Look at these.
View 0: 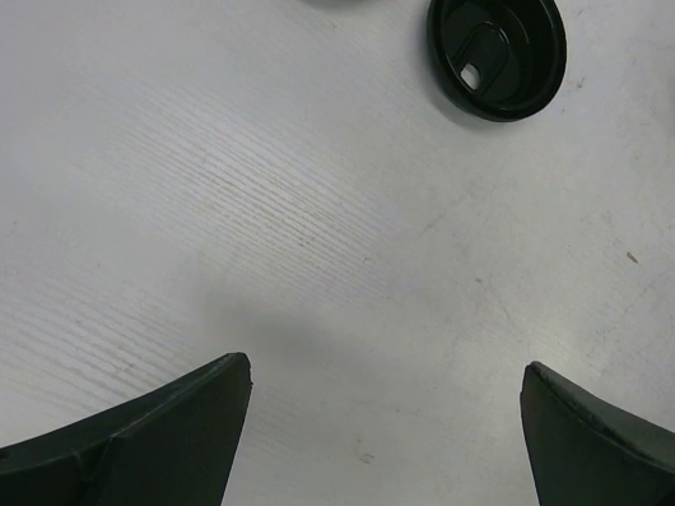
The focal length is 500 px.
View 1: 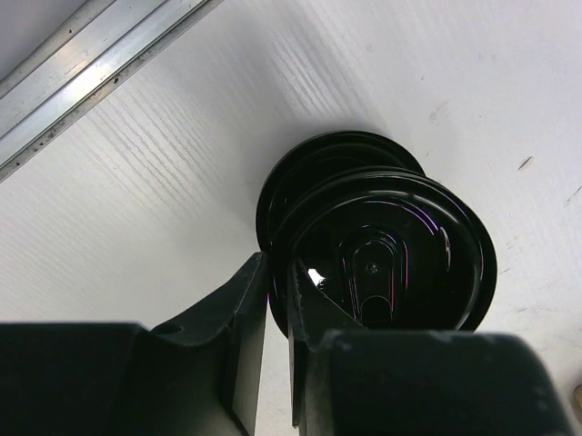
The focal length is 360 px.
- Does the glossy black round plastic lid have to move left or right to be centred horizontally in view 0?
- Left.
